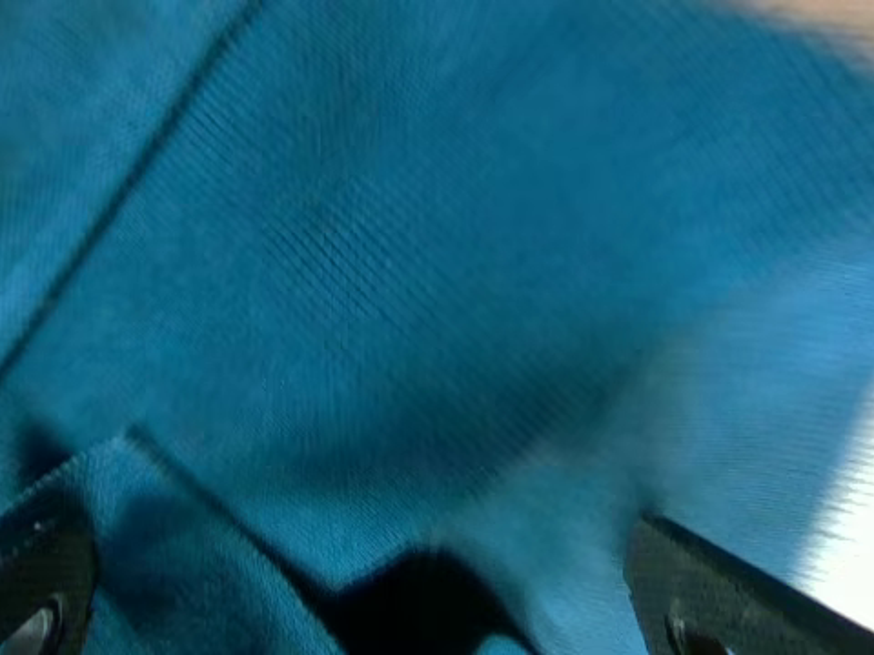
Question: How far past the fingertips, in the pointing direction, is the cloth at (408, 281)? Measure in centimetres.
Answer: Around 4.9 centimetres forward.

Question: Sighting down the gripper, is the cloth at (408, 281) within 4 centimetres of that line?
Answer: yes

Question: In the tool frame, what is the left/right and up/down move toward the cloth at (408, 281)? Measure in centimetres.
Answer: Move 0.7 centimetres right and 2.7 centimetres up.

